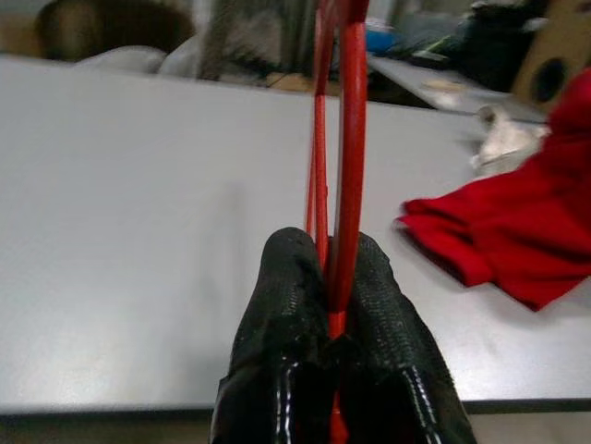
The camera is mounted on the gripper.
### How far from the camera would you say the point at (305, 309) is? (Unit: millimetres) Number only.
60

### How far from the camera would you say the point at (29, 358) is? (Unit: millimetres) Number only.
208

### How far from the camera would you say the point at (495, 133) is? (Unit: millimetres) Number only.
587

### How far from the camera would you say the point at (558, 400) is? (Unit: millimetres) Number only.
229

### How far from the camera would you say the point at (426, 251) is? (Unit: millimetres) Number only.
343

